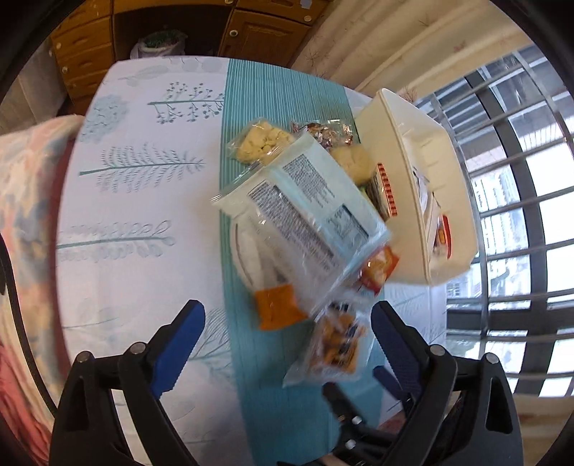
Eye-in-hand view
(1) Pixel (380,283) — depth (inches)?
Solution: 10.1
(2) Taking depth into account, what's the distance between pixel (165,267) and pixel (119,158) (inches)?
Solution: 5.5
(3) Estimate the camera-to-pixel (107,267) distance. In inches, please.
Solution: 6.7
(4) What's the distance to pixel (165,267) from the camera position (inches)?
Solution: 7.8
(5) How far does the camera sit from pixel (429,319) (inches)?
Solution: 14.0
